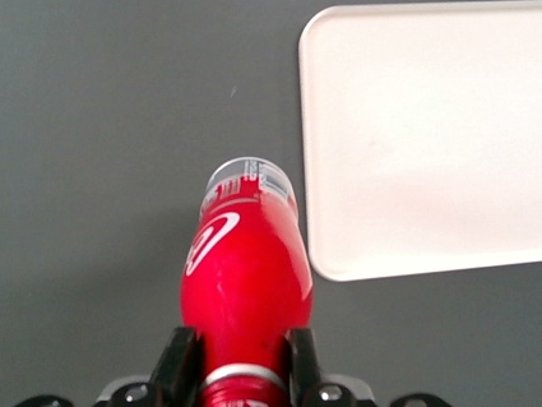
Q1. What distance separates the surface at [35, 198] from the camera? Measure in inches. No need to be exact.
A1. Estimated at 18 inches.

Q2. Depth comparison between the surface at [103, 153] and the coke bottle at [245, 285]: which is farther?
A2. The surface at [103, 153].

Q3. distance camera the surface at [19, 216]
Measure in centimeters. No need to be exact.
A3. 47 centimeters, roughly.

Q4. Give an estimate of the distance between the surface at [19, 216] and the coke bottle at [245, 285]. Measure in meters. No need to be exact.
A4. Around 0.37 meters, point to point.

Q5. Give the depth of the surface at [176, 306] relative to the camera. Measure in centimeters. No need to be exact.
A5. Around 50 centimeters.

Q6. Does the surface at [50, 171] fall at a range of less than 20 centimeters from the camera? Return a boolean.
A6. false

